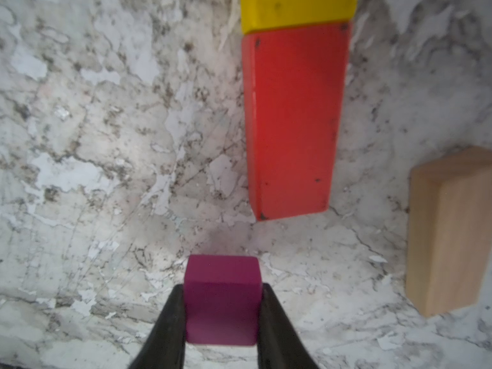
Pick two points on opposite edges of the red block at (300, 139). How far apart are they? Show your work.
Actual size ≈ 5.9 cm
Edge pixels: (295, 28), (304, 213)
Apparent size = √((304 − 295)² + (213 − 28)²) = 185 px
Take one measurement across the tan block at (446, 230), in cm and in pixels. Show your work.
Actual size ≈ 9.1 cm
Edge pixels: (424, 316), (469, 148)
Apparent size = √((469 − 424)² + (316 − 148)²) = 174 px
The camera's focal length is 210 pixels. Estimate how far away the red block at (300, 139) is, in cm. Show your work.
Depth = focal length × actual size ÷ apparent size = 210 × 5.9 ÷ 185 = 6.7 cm
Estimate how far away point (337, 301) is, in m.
0.135
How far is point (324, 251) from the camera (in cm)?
11.6
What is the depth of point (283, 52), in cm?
6.1
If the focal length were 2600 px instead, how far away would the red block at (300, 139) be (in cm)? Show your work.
Depth = focal length × actual size ÷ apparent size = 2600 × 5.9 ÷ 185 = 82.9 cm
